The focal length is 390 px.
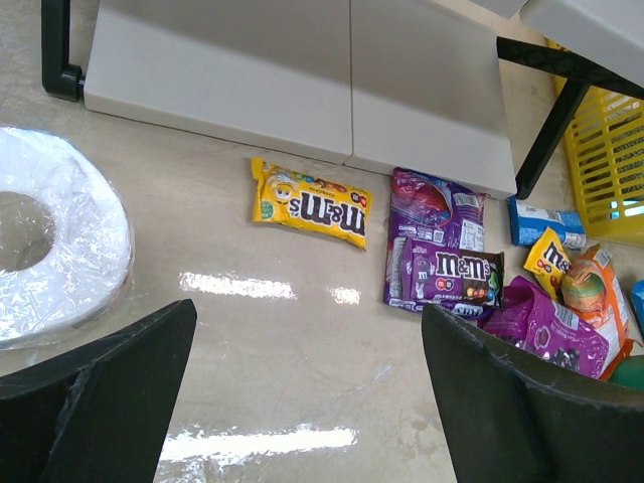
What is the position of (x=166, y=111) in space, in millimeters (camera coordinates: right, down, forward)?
(-129, -107, 311)

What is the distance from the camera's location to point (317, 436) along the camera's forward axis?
0.335 meters

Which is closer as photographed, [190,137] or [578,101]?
[190,137]

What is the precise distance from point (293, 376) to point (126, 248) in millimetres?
189

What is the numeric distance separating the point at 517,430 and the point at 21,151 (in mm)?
236

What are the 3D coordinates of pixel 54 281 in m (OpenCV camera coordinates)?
(-0.132, 0.018, 0.187)

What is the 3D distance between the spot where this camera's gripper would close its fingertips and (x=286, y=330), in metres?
0.203

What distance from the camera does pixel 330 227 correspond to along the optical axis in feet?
1.185

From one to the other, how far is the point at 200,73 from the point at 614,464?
1.178ft

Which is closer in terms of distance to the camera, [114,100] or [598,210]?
[114,100]

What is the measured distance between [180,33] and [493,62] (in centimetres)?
39.5

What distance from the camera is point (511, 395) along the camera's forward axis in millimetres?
78

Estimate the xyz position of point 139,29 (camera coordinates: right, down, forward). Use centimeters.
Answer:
(-15.3, -17.5, 31.5)

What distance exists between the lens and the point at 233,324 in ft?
1.064

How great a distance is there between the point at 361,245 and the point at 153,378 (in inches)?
11.17

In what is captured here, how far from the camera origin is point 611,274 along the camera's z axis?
19.68 inches

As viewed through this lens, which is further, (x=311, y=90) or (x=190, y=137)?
(x=311, y=90)

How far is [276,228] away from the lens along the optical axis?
0.358 metres

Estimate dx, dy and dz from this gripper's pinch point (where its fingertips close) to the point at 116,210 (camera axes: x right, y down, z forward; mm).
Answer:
(-104, -42, 57)

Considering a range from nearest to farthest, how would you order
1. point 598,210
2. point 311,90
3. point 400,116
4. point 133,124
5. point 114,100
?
1. point 114,100
2. point 133,124
3. point 311,90
4. point 400,116
5. point 598,210

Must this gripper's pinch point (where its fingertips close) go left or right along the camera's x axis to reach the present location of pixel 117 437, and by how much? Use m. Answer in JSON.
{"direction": "left", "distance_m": 0.042}

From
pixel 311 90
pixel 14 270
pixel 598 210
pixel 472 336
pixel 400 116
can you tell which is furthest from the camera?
pixel 598 210

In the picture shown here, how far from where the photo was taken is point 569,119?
44.9 centimetres

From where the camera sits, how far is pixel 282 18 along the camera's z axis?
0.381 meters

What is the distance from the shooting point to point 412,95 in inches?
17.15

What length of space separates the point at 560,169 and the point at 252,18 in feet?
1.568

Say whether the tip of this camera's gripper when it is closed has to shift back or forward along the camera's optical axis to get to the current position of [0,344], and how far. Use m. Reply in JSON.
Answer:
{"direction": "forward", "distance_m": 0.027}
